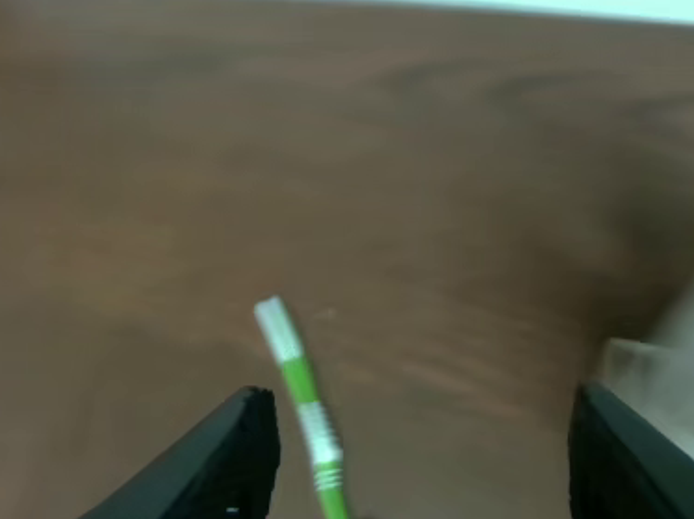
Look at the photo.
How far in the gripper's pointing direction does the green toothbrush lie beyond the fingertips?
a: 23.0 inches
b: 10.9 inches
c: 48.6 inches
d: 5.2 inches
b: 10.9 inches

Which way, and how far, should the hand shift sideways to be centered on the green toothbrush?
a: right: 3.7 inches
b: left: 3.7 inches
b: left: 3.7 inches

